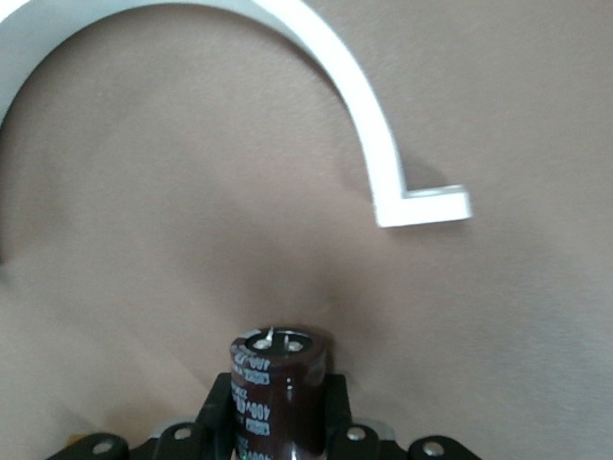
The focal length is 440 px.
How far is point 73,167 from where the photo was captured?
16.4 centimetres

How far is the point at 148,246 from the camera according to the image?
0.164m

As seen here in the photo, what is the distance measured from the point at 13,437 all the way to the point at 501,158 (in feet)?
0.726

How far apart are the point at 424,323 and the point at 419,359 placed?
0.014 m

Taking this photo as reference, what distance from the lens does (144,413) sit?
17.3 centimetres

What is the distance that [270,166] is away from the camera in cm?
15.4

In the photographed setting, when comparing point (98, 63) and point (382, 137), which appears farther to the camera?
point (98, 63)

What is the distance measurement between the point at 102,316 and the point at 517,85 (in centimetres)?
16.8

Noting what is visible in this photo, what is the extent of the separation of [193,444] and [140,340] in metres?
0.070

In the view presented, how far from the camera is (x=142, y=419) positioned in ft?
0.570

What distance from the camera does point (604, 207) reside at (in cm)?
14.1

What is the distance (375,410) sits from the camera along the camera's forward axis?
160 mm

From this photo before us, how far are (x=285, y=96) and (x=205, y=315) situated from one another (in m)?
0.083

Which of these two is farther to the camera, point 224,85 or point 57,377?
point 57,377

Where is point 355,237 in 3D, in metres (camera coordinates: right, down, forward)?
(0.017, 0.003, 0.153)

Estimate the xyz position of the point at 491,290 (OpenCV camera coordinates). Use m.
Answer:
(0.063, 0.020, 0.149)

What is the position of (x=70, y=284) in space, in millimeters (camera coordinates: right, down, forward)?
(-91, 21, 170)

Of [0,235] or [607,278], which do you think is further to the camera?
[0,235]

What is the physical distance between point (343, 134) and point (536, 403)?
4.53 inches

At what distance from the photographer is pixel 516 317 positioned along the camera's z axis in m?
0.149

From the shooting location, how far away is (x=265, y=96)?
5.94 inches
